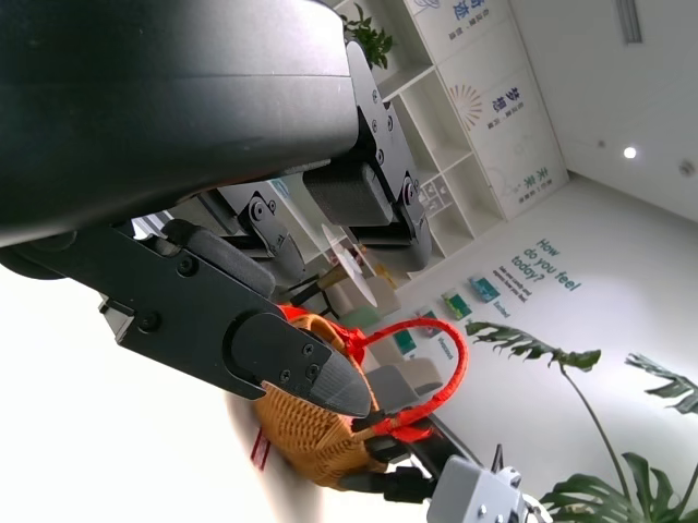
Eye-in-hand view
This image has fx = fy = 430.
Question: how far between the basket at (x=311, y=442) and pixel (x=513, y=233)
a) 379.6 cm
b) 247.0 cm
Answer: a) 379.6 cm

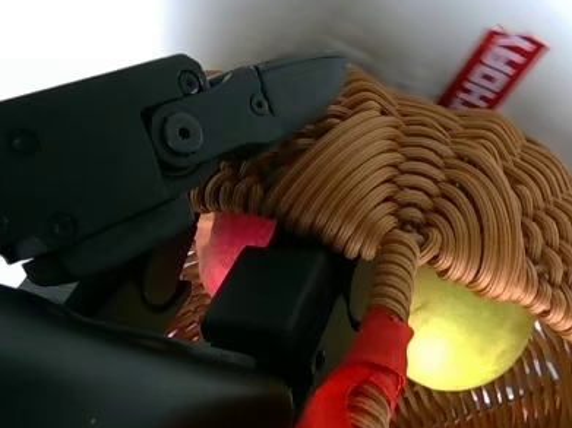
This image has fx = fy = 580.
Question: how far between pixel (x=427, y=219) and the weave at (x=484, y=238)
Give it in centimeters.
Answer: 1.3 cm

